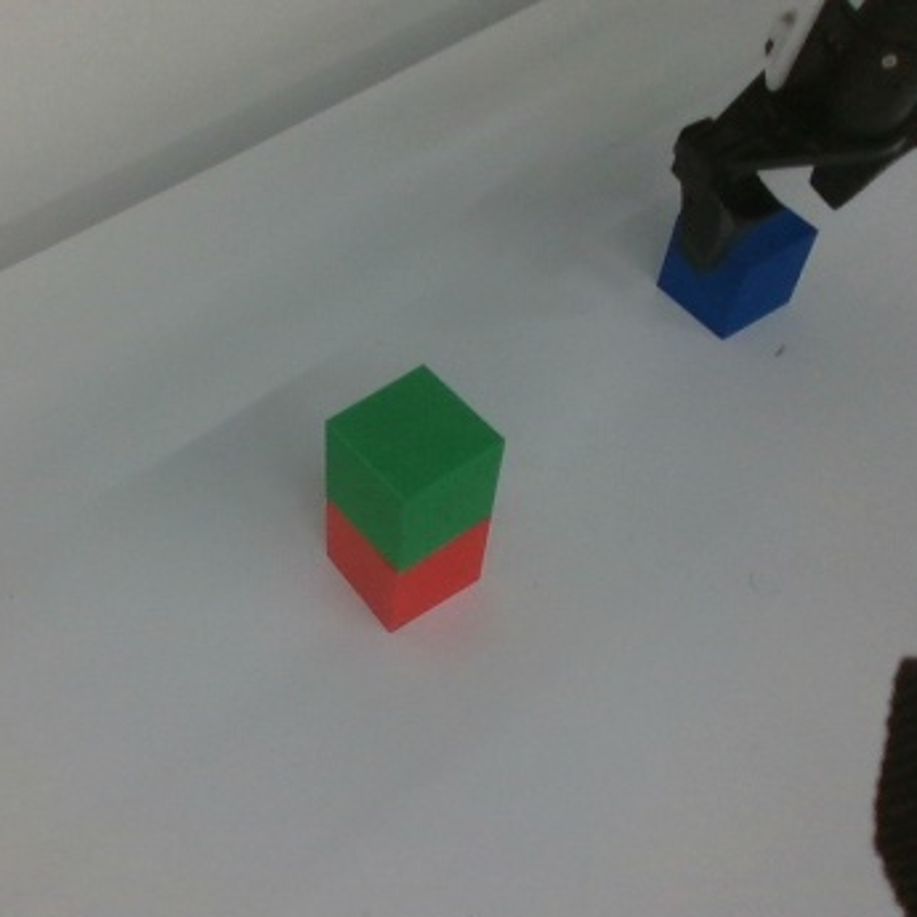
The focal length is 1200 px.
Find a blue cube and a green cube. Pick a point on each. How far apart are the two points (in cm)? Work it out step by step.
Blue cube: pixel (732, 293), depth ≈ 59.4 cm
Green cube: pixel (413, 447), depth ≈ 44.9 cm
Difference across the image ≈ 18.1 cm
Depth difference = 59.4 - 44.9 = 14.5 cm
Straight-line distance = sqrt(difference across the image^2 + depth difference^2) = sqrt(18.1^2 + 14.5^2) = 23.2 cm
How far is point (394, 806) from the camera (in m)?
0.468
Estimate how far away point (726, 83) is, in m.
0.719
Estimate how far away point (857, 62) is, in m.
0.468
